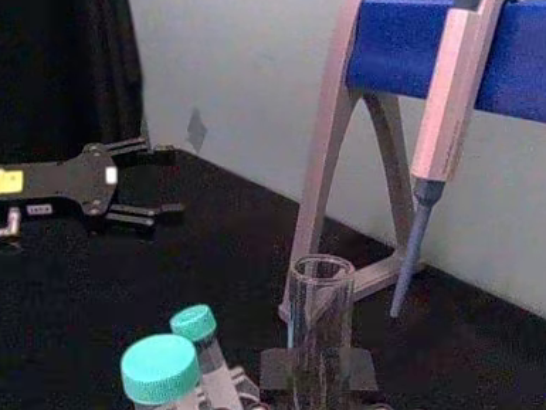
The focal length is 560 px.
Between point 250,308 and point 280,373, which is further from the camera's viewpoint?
point 250,308

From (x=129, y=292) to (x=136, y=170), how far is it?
37.6 cm

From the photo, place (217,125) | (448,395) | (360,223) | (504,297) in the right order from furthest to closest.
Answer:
(217,125), (360,223), (504,297), (448,395)

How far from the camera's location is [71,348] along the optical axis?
0.47 m

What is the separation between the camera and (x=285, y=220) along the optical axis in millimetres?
687

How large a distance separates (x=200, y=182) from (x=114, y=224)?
400 millimetres

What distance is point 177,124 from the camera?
3.179 feet

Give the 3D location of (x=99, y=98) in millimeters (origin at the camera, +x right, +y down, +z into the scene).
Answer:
(-307, -189, 994)

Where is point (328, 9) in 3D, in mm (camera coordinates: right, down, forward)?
(60, -213, 600)

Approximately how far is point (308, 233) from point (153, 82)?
24.98 inches

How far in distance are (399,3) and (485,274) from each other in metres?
0.27

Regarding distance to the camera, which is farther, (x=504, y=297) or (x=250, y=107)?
(x=250, y=107)

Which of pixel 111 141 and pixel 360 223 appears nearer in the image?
pixel 360 223

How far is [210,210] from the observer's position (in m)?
0.73

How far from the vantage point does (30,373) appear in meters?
0.45

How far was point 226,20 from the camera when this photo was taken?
76.0 cm

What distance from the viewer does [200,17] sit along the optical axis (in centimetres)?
81.1

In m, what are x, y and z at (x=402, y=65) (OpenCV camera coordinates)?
(0.091, -0.098, 0.388)

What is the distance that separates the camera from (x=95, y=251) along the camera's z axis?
63.6 centimetres

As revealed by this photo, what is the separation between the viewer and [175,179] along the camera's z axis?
839 mm

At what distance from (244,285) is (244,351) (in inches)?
4.03

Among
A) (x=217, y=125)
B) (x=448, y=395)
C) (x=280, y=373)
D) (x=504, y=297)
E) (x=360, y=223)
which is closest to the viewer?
(x=280, y=373)

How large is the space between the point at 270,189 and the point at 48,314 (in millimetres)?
352
